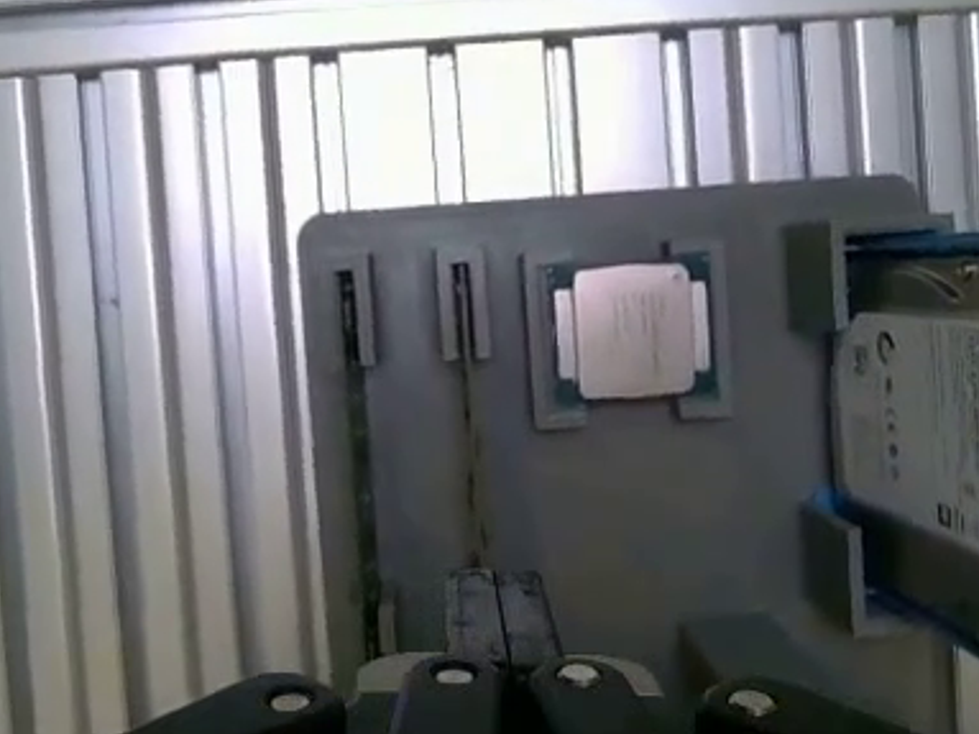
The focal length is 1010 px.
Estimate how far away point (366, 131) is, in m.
0.342
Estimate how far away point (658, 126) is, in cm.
34.2
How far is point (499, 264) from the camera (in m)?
0.334
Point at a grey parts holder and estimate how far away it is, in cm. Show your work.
Location: (655, 507)
Opposite edges: (318, 483), (829, 458)
Size in pixels = sqrt((829 - 318)^2 + (483 - 458)^2) = 512 px
Physical size ≈ 17.2 cm
Depth = focal length * physical size / size in pixels = 1010 * 17.2 / 512 = 33.9 cm
